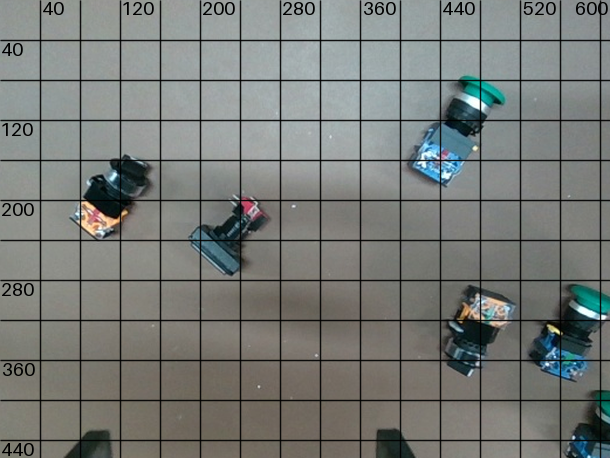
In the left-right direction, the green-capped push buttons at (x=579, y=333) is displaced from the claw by 27.6 cm right.
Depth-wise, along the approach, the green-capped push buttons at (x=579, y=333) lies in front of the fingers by 21.7 cm.
